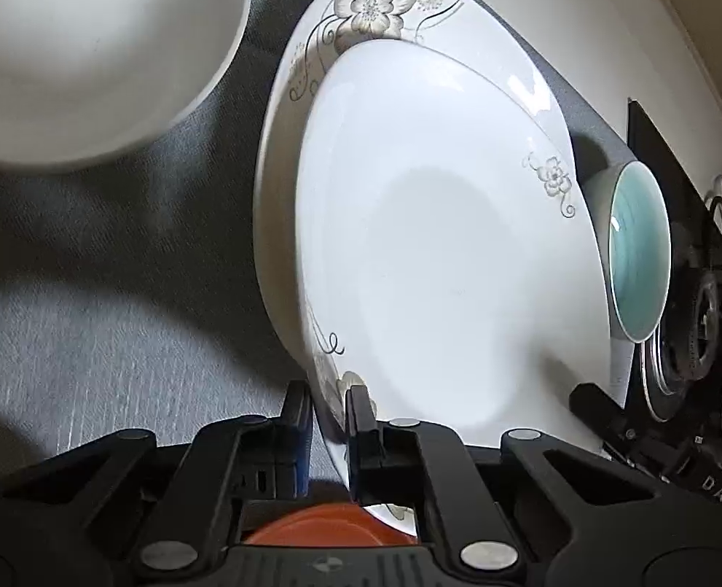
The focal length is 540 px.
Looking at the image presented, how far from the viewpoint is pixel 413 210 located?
22.6 cm

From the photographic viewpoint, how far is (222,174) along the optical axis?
0.19 meters

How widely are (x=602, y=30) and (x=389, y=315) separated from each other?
1.229ft

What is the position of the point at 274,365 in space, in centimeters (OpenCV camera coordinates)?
(-3.4, 2.8, 21.1)

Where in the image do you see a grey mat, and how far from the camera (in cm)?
(9, 292), 14.6 cm

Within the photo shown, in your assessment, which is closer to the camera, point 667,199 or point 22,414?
point 22,414

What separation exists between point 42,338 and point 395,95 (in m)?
0.16

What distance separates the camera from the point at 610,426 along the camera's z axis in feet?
0.90

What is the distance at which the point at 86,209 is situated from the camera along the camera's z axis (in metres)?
0.16

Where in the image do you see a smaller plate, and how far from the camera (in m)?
(446, 256), 0.240 m

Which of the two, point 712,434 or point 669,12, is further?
point 712,434

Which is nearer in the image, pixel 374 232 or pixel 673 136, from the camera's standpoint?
pixel 374 232

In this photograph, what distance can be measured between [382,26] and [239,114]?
0.08 m

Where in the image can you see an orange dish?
[315, 529]

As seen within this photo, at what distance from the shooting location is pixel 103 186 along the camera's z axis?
16.5 cm

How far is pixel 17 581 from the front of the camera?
51 mm

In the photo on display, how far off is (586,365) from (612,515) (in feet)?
0.82

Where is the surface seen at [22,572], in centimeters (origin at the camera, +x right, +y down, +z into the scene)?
(-4.1, 3.5, 5.3)

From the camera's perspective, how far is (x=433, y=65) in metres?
0.23

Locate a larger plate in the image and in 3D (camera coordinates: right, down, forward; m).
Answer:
(373, 1), at (0.007, -0.129, 0.220)

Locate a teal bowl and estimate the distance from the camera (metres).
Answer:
(639,256), 0.400 metres

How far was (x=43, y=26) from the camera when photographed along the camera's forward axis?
0.14 meters
